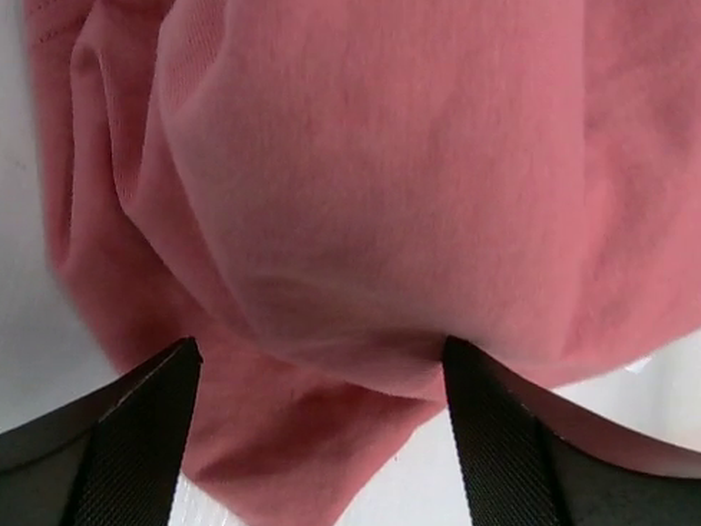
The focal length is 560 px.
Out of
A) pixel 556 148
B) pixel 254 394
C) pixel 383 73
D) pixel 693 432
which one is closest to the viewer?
pixel 383 73

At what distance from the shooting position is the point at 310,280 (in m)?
0.107

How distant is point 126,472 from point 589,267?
108 mm

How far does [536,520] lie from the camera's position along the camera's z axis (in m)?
0.086

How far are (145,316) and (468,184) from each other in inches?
3.74

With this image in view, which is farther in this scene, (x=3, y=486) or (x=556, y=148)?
(x=556, y=148)

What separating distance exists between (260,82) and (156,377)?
67 mm

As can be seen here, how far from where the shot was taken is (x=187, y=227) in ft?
0.423

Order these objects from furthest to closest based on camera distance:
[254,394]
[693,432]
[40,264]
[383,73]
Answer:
[693,432] > [254,394] > [40,264] > [383,73]

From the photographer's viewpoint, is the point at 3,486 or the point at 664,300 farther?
the point at 664,300

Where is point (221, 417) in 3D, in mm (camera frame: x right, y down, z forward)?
(-38, 46, 163)

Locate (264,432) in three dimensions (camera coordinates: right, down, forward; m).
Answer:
(-0.027, 0.052, 0.169)

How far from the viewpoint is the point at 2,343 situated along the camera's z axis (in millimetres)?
127

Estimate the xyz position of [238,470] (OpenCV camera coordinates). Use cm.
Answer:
(-3.3, 6.2, 16.3)

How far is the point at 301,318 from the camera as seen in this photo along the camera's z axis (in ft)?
0.399

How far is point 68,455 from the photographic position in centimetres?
7.4

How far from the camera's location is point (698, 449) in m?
0.488

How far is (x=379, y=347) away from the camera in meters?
0.133

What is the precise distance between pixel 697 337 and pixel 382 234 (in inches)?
19.25

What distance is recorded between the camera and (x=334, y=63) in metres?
0.080

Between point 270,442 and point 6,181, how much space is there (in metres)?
0.102

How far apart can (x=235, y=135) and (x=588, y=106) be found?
8.7 centimetres
